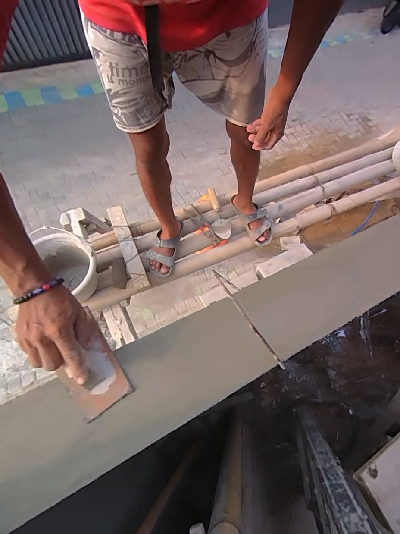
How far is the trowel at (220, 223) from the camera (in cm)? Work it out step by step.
Endpoints: (214, 190), (218, 237)
True size ~ 21.0 cm
Apparent size = sqrt((218 - 214)**2 + (237 - 190)**2) = 47 px
Focal length ~ 250 px
Distance = focal length * true size / apparent size = 250 * 21.0 / 47 = 111.7 cm
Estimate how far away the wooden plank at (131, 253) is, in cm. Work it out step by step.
Endpoints: (112, 207), (143, 290)
True size ~ 35.1 cm
Apparent size = sqrt((143 - 112)**2 + (290 - 207)**2) = 89 px
Distance = focal length * true size / apparent size = 250 * 35.1 / 89 = 98.6 cm
